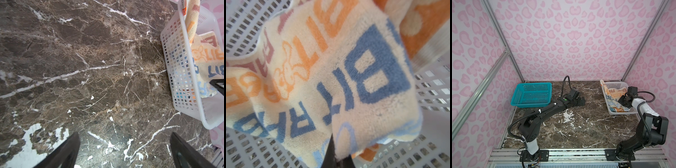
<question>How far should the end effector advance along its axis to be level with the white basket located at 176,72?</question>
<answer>Along the tool axis, the white basket located at 176,72 sits beyond the tool tip by 22.4 cm.</answer>
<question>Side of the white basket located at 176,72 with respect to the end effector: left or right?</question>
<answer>Relative to my fingers, the white basket located at 176,72 is on my right.</answer>
